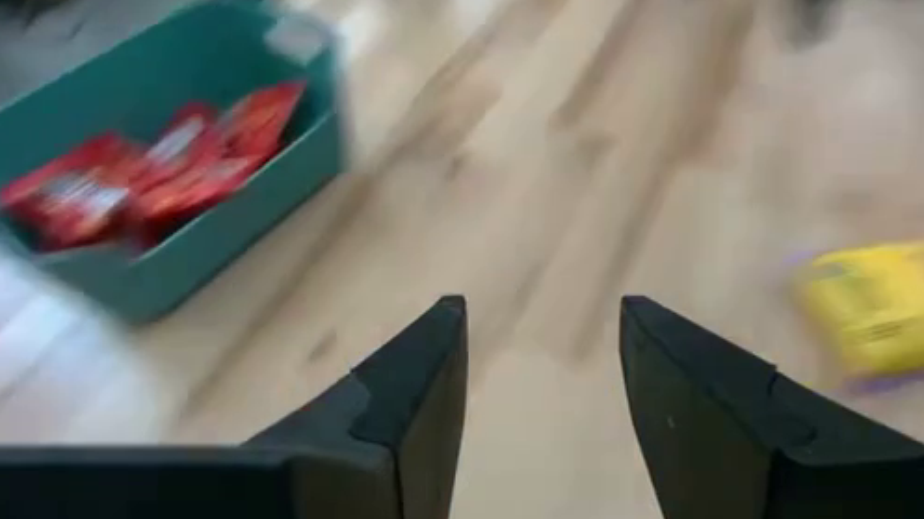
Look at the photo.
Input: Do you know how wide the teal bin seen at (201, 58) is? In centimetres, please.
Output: 20.8 cm
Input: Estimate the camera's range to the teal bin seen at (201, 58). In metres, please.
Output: 0.412 m
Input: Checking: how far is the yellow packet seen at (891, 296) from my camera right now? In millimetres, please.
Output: 271 mm
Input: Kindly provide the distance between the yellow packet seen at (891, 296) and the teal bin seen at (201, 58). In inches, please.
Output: 17.0 in
